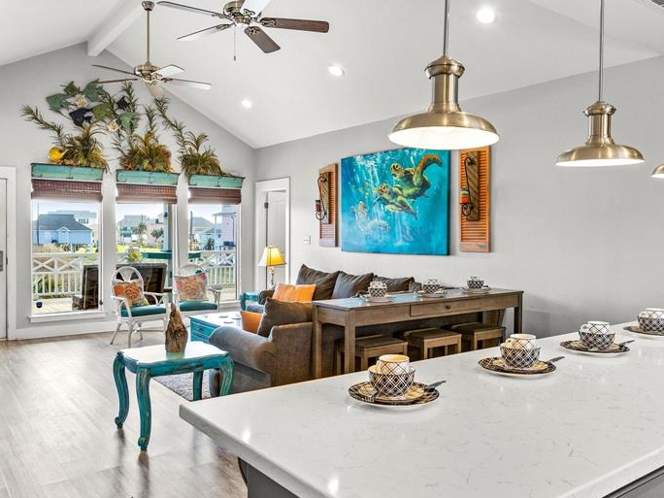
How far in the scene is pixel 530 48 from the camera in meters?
4.73

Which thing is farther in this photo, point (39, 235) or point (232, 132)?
point (232, 132)

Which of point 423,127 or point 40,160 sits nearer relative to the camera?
point 423,127

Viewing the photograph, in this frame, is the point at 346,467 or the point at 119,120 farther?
the point at 119,120

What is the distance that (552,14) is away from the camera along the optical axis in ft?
14.1

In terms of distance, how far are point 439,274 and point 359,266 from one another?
52.5 inches

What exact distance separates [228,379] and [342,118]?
160 inches

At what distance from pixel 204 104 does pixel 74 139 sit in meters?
1.86

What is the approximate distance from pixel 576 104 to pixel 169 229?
5830 millimetres

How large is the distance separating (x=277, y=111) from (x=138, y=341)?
11.5 feet

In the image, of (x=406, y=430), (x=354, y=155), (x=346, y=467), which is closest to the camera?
(x=346, y=467)

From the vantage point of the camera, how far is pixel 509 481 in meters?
1.14

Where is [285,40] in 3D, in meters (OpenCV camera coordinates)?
(-0.48, -2.19, 5.99)

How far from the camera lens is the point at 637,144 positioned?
437 cm

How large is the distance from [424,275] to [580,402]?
4.63 metres

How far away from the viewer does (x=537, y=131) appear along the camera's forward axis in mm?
5116

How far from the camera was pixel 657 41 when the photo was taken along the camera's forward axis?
3.56 metres

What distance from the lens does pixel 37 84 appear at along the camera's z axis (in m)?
7.31

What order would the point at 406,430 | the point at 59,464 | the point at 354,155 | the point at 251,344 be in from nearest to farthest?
1. the point at 406,430
2. the point at 59,464
3. the point at 251,344
4. the point at 354,155

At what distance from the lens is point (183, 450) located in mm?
3556

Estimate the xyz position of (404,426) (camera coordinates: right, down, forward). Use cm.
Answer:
(19, 46, 147)

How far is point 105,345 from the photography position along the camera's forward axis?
7.00 m

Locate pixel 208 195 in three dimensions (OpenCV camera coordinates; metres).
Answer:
(-1.88, -0.81, 8.69)
